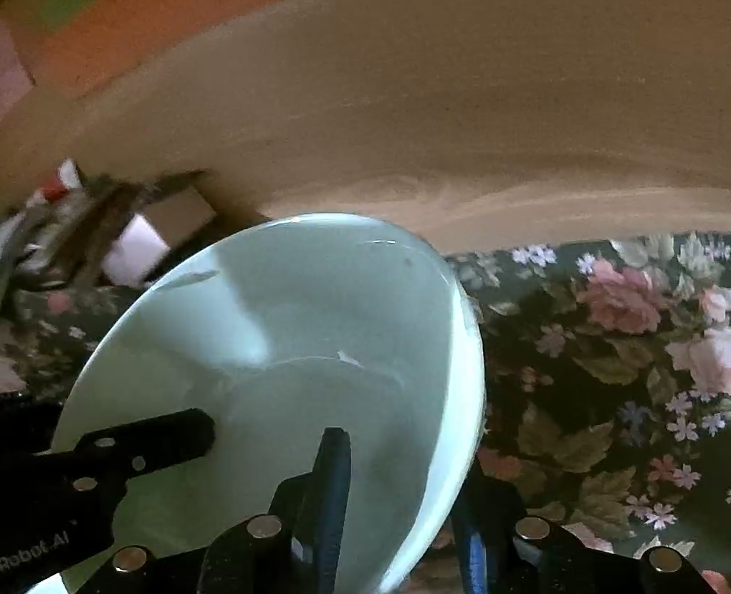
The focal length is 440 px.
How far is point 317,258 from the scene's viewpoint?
16.2cm

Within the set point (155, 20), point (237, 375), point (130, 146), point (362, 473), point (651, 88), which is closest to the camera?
point (362, 473)

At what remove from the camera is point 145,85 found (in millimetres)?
270

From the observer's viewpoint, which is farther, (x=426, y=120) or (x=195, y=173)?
(x=195, y=173)

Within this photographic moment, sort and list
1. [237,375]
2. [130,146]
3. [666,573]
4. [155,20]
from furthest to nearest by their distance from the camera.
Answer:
[130,146] > [155,20] > [237,375] > [666,573]

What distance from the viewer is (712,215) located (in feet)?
0.794

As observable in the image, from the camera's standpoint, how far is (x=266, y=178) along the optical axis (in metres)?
0.315

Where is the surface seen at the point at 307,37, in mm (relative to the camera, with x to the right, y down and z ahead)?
(-36, -157, 234)

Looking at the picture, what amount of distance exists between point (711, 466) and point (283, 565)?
0.198m

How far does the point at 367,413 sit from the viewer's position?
153 mm

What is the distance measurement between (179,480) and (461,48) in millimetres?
256

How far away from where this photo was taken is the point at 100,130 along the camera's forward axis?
30.2 cm

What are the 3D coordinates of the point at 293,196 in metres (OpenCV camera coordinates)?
(-0.054, -0.075, 0.323)

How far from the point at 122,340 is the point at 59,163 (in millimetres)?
298

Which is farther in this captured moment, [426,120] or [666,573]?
[426,120]

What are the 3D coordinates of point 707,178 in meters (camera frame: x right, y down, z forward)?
(0.227, -0.087, 0.226)

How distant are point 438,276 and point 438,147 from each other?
0.572 ft

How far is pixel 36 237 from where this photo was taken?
277 millimetres

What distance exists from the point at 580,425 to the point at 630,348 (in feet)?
0.202

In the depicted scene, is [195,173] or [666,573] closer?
[666,573]

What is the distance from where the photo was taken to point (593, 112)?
22.7cm

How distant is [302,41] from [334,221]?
15.5cm

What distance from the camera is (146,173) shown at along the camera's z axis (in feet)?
1.076
